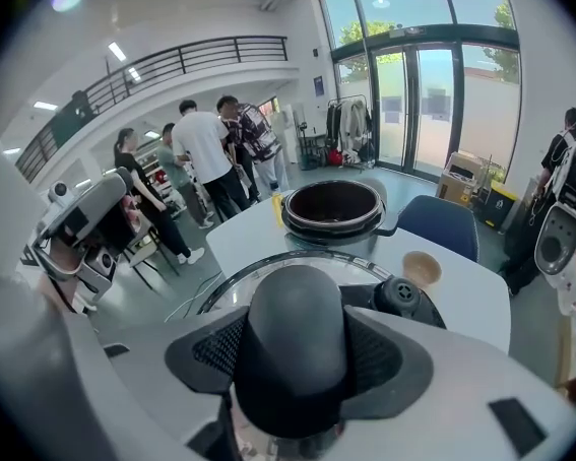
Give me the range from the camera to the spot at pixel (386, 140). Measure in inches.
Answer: Roughly 111.6 inches.
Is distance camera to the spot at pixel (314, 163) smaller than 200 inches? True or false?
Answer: True.
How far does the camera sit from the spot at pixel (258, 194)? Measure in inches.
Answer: Roughly 103.2 inches.
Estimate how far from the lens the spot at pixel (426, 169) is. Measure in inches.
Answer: Roughly 92.7 inches.
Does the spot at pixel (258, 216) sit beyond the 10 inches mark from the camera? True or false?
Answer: True.
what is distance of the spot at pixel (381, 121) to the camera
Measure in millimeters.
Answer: Roughly 2687 millimeters.
